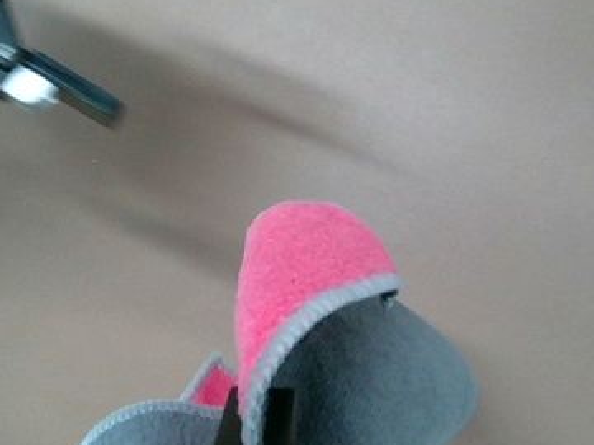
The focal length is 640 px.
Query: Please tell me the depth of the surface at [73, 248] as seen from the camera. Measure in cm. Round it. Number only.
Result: 55
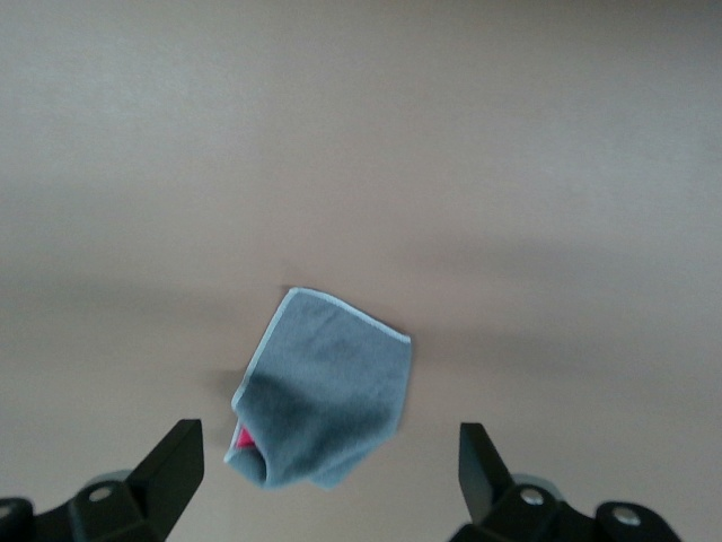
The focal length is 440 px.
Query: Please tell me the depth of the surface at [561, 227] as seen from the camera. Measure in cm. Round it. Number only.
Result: 39
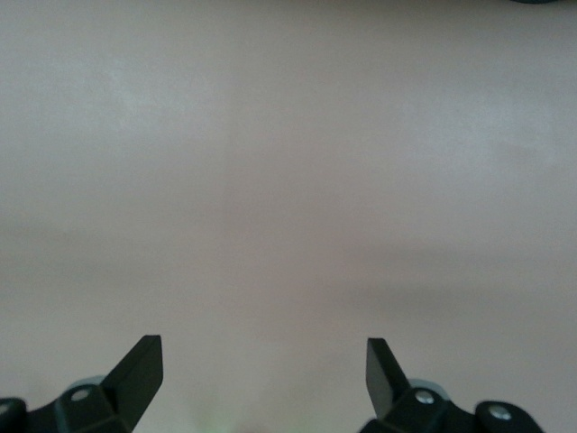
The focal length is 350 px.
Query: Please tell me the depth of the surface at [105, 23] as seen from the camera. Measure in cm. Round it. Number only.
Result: 56
